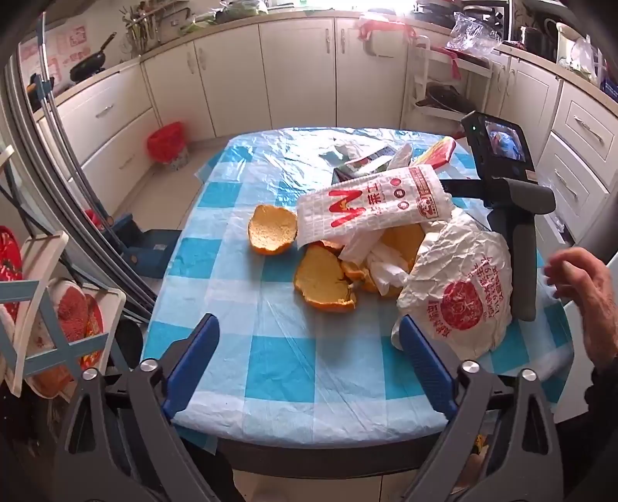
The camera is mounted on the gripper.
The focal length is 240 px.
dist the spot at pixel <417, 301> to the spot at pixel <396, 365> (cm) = 5.7
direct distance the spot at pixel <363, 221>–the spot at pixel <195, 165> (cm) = 131.2
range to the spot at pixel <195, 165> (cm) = 121.1
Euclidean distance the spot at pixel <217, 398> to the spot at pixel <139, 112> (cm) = 152.0
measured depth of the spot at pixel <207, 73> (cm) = 94.0
